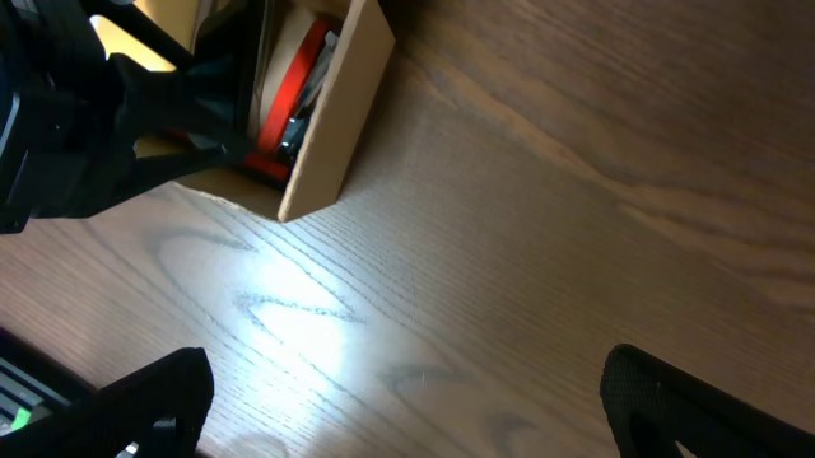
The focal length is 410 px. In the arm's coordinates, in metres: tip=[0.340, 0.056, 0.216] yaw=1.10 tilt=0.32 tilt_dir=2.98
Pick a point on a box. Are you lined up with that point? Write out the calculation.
Box: pixel (366, 36)
Spot straight below the gripper: (434, 235)
Offset right in the picture ≈ -0.038 m
Offset up in the picture ≈ 0.124 m
Picture right, in the arm's axes = (cos(yaw), sin(yaw)) = (cos(1.10), sin(1.10)) = (0.454, 0.891)
Picture up, in the arm's axes = (-sin(yaw), cos(yaw)) = (-0.891, 0.454)
Move = offset right × picture right + offset up × picture up = -0.038 × (0.454, 0.891) + 0.124 × (-0.891, 0.454) = (-0.128, 0.022) m
Goal = tip + move = (0.340, 0.056) + (-0.128, 0.022) = (0.212, 0.078) m
Distance to move = √((-0.128)² + 0.022²) = 0.130 m
Lined up (within 0.02 m)? 0.130 ≥ 0.02, so no
